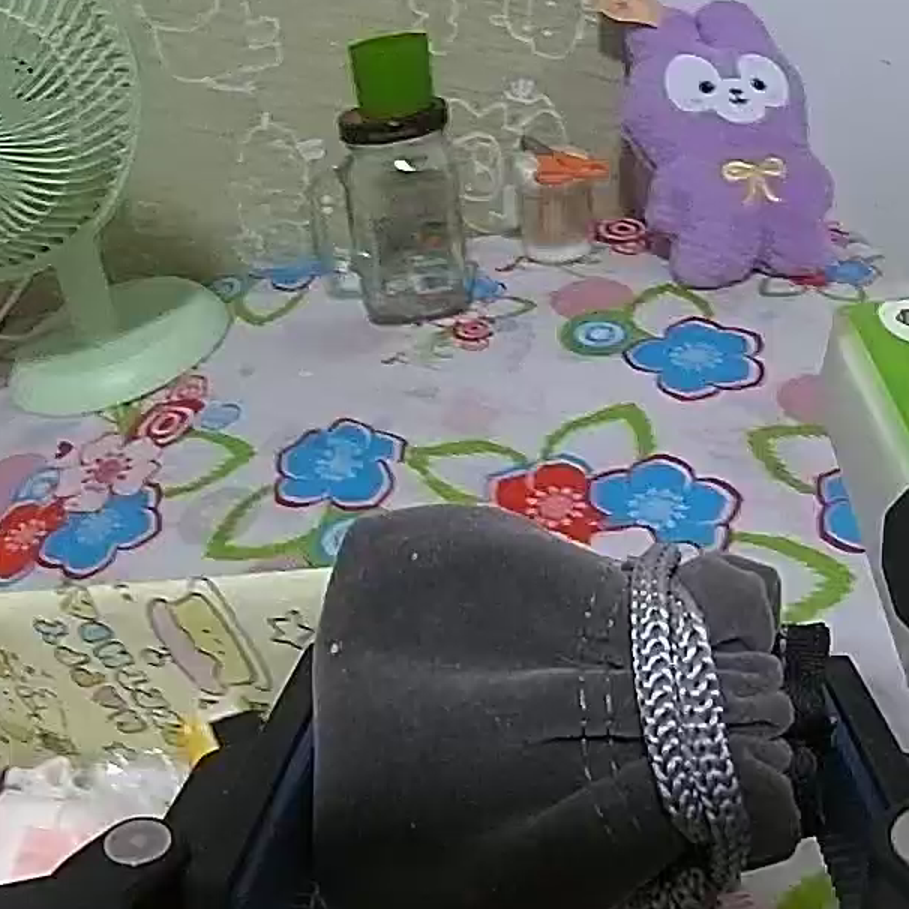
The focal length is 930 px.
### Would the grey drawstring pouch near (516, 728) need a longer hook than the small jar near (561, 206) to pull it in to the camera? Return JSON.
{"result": "no"}

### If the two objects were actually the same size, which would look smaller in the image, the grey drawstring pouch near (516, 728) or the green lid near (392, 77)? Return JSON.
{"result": "the green lid"}

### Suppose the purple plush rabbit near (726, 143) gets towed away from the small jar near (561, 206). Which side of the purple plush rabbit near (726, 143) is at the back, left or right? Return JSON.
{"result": "left"}

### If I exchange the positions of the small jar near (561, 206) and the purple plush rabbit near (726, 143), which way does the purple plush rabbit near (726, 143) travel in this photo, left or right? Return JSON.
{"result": "left"}

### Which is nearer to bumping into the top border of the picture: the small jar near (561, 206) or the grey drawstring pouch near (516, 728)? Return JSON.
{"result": "the small jar"}

